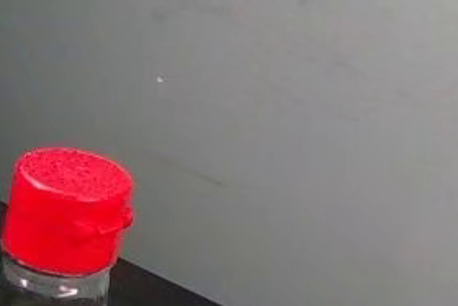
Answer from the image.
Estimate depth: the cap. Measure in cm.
Depth: 15.4 centimeters.
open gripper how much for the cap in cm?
roughly 2.9 centimeters
